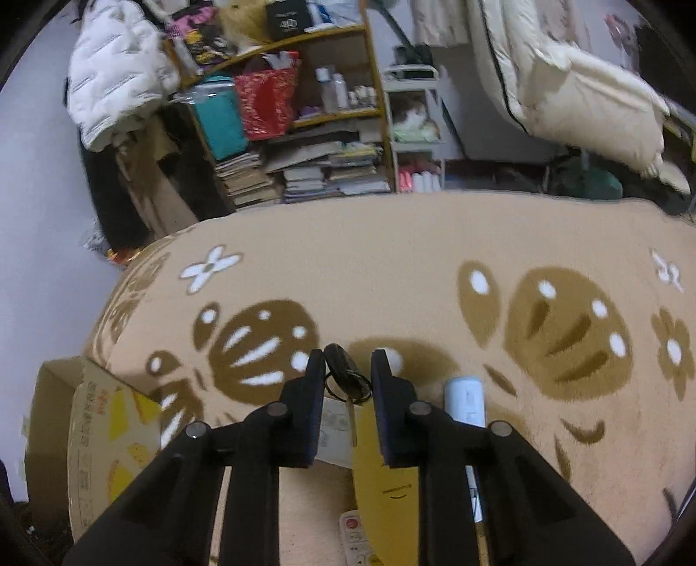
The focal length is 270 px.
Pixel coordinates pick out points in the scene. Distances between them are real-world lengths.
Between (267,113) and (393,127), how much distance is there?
44.1cm

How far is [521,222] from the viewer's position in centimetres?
30.3

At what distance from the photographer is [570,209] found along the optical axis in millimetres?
311

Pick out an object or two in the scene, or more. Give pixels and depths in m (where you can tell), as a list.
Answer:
- patterned rug [435, 261]: 0.280 m
- small remote [355, 536]
- white button panel [335, 431]: 0.176 m
- black key [344, 370]: 0.125 m
- box [87, 427]

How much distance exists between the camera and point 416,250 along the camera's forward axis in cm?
29.7

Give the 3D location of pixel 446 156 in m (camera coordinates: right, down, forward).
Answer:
(0.478, -0.640, 1.126)

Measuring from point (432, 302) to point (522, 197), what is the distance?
0.271 metres

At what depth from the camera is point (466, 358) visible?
8.08 inches

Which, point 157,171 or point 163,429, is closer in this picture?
point 163,429

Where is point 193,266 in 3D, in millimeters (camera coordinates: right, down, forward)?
(-237, -34, 362)

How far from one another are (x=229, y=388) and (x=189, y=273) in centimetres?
21.5

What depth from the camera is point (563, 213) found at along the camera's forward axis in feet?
1.003

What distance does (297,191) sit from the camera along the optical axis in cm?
102.9

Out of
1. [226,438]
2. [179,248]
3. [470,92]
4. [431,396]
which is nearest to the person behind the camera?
[226,438]

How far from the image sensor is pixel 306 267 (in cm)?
30.8

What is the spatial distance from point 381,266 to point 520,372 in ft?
0.586

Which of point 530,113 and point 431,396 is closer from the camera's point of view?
point 431,396

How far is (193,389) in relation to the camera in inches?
8.93
